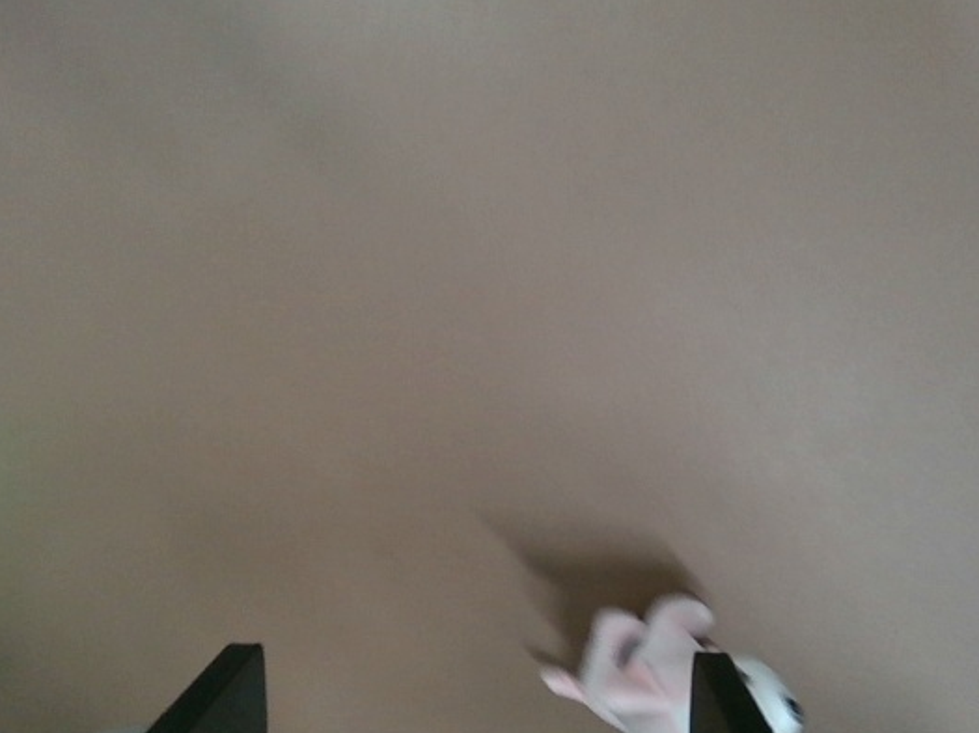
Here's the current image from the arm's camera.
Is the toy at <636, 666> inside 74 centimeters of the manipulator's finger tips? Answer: yes
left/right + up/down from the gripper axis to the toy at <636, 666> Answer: 9.3 centimeters to the right, 15.0 centimeters down
